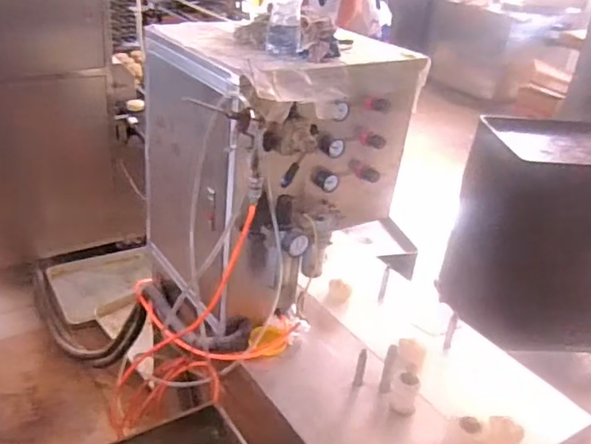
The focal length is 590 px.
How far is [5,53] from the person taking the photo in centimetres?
221.2

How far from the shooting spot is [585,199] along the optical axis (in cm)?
212.4

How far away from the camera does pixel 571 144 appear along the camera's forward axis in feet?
7.042

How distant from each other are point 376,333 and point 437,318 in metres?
0.142

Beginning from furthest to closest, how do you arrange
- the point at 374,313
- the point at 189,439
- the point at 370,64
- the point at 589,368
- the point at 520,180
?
1. the point at 589,368
2. the point at 520,180
3. the point at 374,313
4. the point at 370,64
5. the point at 189,439

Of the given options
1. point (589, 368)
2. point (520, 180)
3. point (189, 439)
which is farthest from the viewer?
point (589, 368)

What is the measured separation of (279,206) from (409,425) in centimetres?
48.1

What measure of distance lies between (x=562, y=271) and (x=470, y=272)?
35.3 centimetres

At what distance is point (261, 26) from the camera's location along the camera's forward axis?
1222 millimetres

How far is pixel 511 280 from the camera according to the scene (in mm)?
2310

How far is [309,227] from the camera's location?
1.205 metres

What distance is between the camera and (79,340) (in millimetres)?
2339

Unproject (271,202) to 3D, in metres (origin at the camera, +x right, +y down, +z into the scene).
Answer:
(-0.047, -0.037, 1.140)

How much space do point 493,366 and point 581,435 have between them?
20.1cm

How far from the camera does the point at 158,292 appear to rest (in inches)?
62.35

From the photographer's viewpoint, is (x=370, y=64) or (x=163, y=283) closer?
(x=370, y=64)

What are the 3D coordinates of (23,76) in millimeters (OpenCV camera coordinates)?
(-1121, -599, 2321)

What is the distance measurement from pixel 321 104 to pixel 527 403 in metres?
0.752

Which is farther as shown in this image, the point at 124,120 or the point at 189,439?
the point at 124,120

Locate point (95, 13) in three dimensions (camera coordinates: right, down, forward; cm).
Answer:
(-78.3, -81.6, 222.5)

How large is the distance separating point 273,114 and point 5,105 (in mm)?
1794

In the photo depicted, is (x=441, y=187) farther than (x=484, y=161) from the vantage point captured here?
Yes

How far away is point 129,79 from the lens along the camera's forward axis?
248.6 centimetres
